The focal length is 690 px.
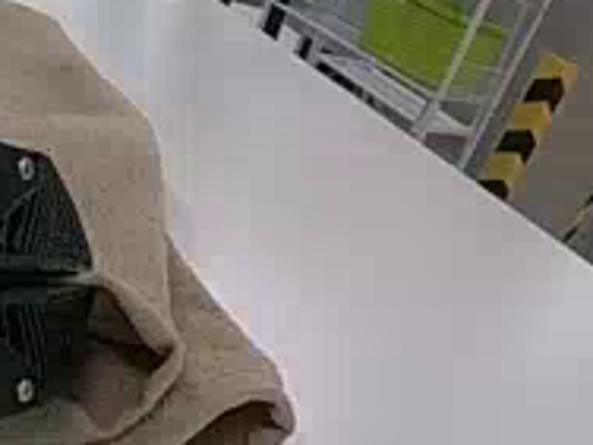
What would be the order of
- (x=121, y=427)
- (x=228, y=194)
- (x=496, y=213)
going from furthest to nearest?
(x=496, y=213) → (x=228, y=194) → (x=121, y=427)

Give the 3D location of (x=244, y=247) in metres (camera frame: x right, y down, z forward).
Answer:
(-0.027, 0.014, 0.360)

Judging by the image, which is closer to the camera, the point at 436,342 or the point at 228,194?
the point at 436,342

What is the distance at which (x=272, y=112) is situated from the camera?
57.8 cm

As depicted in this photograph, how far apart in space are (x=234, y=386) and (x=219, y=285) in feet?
0.34

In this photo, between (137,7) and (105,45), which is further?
(137,7)

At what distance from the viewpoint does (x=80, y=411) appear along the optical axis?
21.2cm

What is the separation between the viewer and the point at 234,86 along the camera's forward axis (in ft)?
1.98

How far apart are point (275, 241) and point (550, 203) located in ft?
8.26

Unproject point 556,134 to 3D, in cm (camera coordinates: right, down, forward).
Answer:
(92.3, -31.0, 242.0)

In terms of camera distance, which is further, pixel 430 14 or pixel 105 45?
pixel 430 14

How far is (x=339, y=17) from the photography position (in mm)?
2224

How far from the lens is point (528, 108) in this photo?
2.26 metres

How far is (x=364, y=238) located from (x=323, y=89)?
312 mm

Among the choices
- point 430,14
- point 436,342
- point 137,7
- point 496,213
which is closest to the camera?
point 436,342

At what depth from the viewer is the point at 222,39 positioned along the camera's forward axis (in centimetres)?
72.9

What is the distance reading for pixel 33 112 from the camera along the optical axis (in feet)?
1.17

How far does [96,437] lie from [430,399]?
0.495 feet

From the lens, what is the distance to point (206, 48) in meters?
0.68

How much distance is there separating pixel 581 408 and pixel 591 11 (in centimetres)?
207.9

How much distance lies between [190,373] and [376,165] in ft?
1.16

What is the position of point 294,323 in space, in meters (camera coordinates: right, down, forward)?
(-0.001, 0.047, 0.314)

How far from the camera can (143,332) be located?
228 millimetres
